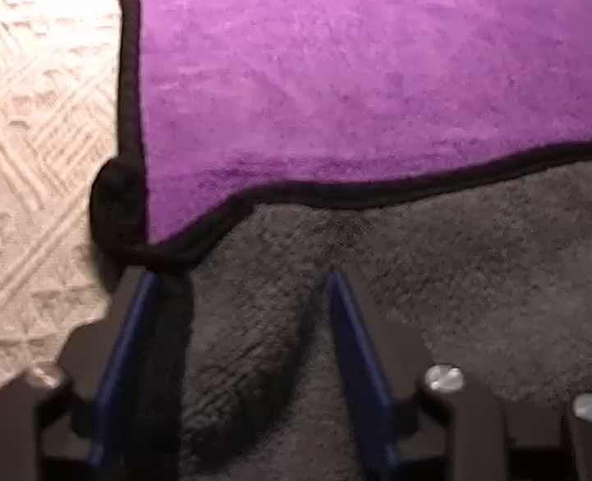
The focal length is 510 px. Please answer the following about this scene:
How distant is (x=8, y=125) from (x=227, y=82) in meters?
0.082

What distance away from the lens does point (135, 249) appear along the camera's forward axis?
0.127 m

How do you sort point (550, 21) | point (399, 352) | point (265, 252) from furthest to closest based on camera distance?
1. point (550, 21)
2. point (265, 252)
3. point (399, 352)

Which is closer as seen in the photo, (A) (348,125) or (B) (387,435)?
(B) (387,435)

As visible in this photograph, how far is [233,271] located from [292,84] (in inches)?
3.55

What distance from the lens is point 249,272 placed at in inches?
4.55

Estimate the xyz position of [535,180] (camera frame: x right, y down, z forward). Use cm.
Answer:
(8.4, -1.8, 16.1)

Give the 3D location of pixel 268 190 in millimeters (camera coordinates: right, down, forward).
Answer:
(-8, -14, 141)

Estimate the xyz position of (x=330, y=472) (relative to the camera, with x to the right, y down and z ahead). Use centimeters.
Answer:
(0.8, 4.8, 9.6)

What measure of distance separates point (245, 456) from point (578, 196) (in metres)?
0.138

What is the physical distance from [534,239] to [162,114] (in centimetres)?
12.9

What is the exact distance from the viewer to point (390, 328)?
0.317 feet

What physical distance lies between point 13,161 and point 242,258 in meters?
0.092

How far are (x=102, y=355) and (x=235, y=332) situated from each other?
3.0 centimetres

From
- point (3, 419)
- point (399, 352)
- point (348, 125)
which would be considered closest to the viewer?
point (3, 419)

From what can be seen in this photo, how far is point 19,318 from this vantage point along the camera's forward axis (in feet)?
0.402

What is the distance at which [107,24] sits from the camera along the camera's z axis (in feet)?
0.625

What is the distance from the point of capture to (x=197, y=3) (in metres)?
0.199

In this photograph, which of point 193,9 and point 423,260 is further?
point 193,9

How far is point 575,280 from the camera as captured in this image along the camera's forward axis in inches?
5.40

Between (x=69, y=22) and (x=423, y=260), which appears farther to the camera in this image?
(x=69, y=22)

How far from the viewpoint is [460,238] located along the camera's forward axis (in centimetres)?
14.3

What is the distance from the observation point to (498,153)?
0.170 m
